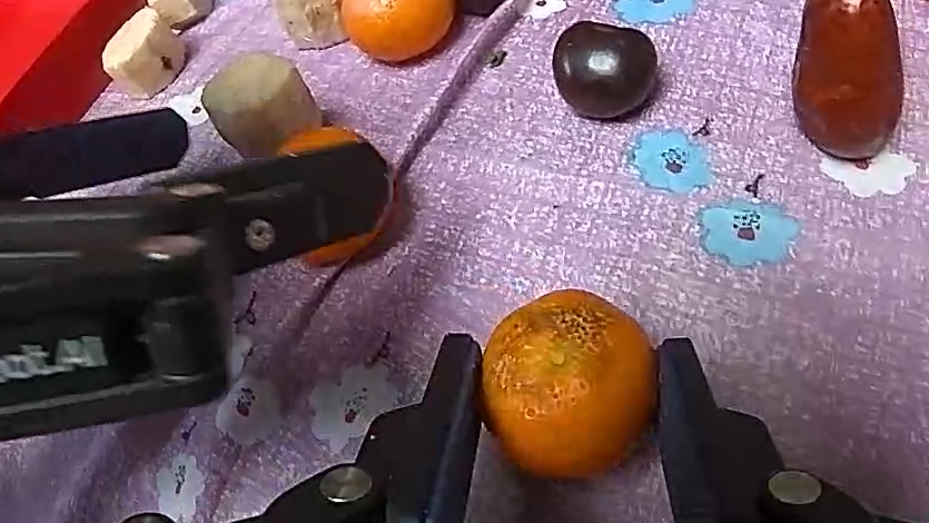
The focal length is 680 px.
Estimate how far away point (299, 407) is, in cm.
14.4
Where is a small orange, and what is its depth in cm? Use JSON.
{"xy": [567, 366], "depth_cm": 10.4}
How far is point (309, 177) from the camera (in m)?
0.119
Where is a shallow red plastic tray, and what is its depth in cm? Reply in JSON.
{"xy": [11, 46], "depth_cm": 29.1}
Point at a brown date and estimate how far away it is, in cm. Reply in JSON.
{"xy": [846, 66], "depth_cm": 14.5}
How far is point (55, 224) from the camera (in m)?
0.073
